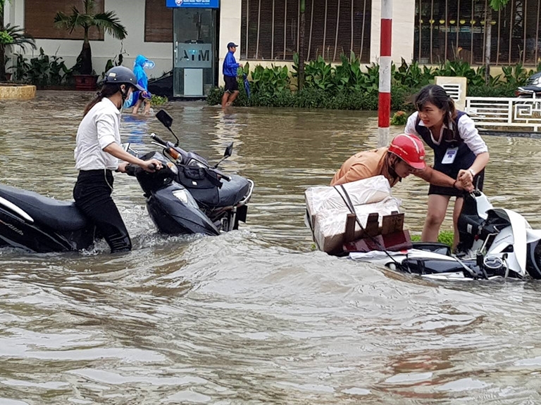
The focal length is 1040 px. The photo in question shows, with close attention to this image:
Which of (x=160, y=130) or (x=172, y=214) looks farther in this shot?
(x=160, y=130)

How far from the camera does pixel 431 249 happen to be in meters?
7.12

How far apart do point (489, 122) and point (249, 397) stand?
1550 cm

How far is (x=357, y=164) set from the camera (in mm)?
7162

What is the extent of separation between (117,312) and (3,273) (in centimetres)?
141

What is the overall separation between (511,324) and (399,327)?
2.09 feet

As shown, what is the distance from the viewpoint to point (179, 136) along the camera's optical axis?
1720 cm

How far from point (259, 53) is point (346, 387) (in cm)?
2383

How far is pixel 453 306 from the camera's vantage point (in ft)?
20.1

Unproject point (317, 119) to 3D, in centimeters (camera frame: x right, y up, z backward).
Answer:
(100, 178, -2216)

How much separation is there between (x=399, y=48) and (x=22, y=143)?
45.8 feet

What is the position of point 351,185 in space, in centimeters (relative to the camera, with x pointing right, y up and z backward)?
(54, 11, -691)

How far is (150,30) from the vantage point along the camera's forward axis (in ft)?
104

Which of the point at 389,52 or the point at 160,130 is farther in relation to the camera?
the point at 160,130

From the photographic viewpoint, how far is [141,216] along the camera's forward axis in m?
9.36

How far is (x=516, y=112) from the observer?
1933cm

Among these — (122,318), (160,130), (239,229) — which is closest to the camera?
(122,318)

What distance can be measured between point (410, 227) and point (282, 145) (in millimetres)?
7090

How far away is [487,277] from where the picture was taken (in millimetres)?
6844

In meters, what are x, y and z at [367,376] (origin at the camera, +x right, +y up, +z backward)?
(0.45, -0.80, -4.79)

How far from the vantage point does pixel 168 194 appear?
25.1 ft

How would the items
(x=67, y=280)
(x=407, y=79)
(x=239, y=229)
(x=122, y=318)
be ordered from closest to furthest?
1. (x=122, y=318)
2. (x=67, y=280)
3. (x=239, y=229)
4. (x=407, y=79)

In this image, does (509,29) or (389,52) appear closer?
(389,52)
